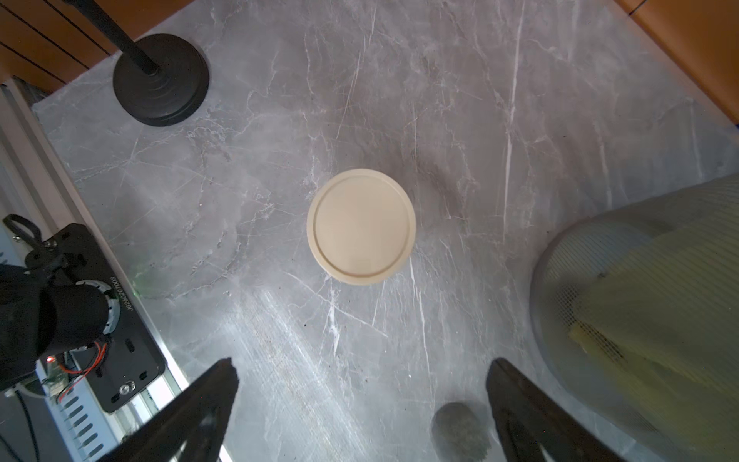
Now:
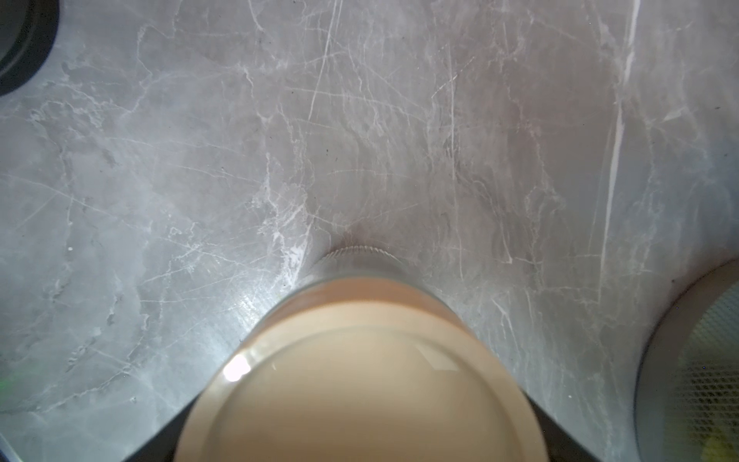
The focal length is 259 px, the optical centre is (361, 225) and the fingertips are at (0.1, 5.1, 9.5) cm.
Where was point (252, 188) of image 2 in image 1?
[304, 174]
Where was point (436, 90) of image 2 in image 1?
[406, 125]
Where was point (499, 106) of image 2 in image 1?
[441, 133]
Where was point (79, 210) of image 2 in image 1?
[208, 184]
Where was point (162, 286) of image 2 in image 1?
[250, 227]
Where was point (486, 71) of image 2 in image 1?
[433, 115]
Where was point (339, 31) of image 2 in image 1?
[354, 95]
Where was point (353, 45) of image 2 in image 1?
[361, 102]
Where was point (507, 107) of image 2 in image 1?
[446, 134]
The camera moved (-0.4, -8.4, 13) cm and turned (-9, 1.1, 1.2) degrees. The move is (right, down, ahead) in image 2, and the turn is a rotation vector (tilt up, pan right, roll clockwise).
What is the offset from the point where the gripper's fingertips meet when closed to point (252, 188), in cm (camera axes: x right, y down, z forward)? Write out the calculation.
Match in image 1: (304, 174)
Lens distortion: small, but non-square pixels can throw off triangulation
Depth ~ 17.9 cm
Right of the camera ~ -7.5 cm
Down from the camera ~ -2.4 cm
Offset = (right, down, depth) - fingertips = (-7.5, -2.4, 17.9) - (0.1, 5.1, 9.5) = (-7.6, -7.5, 8.4) cm
Would the fingertips close on that exact spot? no
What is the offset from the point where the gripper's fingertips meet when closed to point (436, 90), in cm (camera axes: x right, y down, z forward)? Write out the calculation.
Match in image 1: (406, 125)
Lens distortion: small
Corrected for the turn = (406, 125) rotated by (9, -1.1, -1.2) degrees = (402, 74)
Parallax in x = 402 - 436 = -34 px
Pixels from centre = 402 - 361 = 41 px
Depth = (focal length * move right - pixels from centre * move ahead) / parallax = (259 * (-0.4) - 41 * 13) / (-34) = (-103.6 - 533) / (-34) = -636.6 / (-34) = 18.7 cm
Right of the camera ~ 5.4 cm
Down from the camera ~ -9.1 cm
Offset = (right, down, depth) - fingertips = (5.4, -9.1, 18.7) - (0.1, 5.1, 9.5) = (5.3, -14.2, 9.2) cm
Would the fingertips close on that exact spot? no
